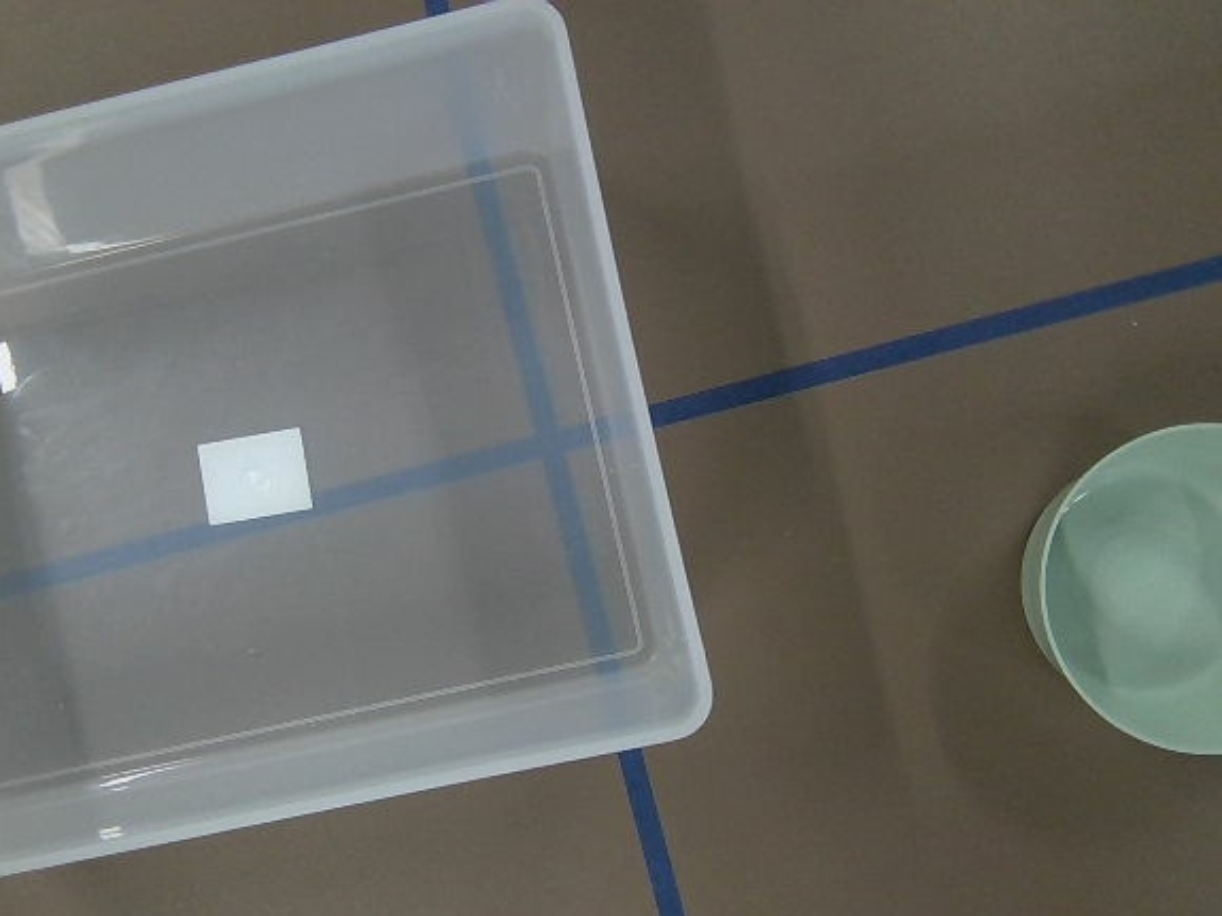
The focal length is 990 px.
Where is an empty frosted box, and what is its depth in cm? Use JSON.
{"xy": [264, 468], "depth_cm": 41.9}
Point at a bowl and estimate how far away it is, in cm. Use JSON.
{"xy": [1138, 617], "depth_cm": 39.9}
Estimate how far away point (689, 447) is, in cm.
41.0
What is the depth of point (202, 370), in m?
0.421
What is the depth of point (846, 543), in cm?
40.6
